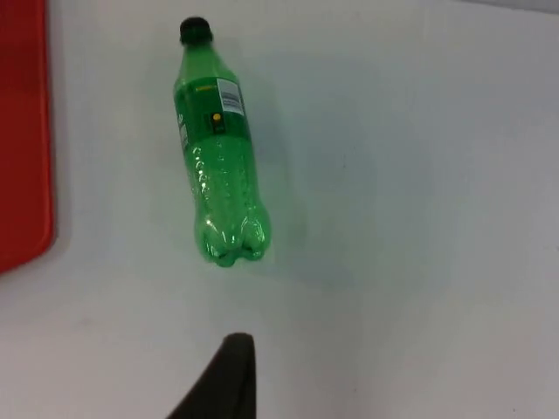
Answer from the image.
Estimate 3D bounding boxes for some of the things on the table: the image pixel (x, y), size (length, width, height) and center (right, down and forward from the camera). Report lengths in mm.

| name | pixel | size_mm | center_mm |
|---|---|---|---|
| green plastic bottle | [232, 223] | [250, 59, 58] | [-58, -70, 479] |

